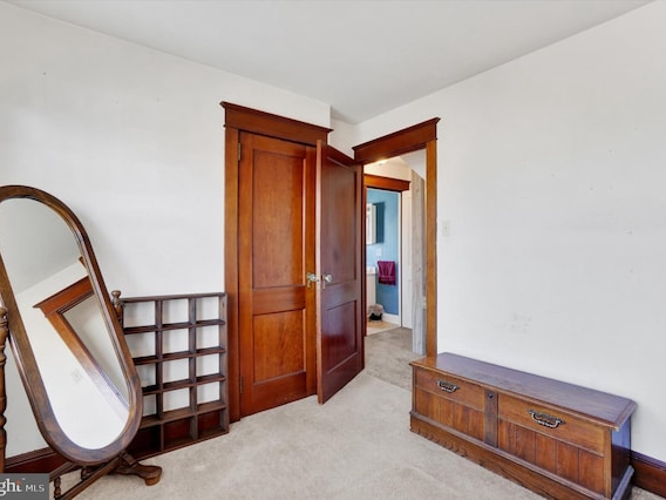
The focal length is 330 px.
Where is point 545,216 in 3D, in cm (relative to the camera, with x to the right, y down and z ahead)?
(134, -21, 202)

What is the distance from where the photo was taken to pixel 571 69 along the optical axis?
1.92 metres

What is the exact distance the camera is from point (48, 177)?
6.10 ft

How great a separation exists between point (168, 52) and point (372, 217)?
13.0 ft

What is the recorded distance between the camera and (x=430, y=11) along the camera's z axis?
1727 mm

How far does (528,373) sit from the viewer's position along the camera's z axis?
203 centimetres

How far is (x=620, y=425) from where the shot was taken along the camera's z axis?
1419mm

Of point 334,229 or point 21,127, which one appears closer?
point 21,127

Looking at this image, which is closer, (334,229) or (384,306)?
(334,229)

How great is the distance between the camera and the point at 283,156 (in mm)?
2681

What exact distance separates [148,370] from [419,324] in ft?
9.17

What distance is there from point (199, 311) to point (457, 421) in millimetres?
1815

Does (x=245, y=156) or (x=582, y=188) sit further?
(x=245, y=156)

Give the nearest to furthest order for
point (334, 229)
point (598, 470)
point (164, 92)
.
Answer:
point (598, 470) < point (164, 92) < point (334, 229)

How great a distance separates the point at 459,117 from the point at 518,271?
1.23 metres

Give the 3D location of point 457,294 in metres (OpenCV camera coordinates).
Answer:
(0.96, 0.33, 2.48)

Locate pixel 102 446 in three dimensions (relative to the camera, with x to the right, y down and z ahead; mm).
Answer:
(-1063, 909, 1563)

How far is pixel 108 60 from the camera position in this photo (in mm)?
2023

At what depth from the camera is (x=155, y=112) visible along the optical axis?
2.16 meters

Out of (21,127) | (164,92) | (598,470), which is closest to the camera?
(598,470)

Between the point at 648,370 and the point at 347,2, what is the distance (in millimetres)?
2438

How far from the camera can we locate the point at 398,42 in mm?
2007

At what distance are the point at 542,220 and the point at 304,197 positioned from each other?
5.68ft
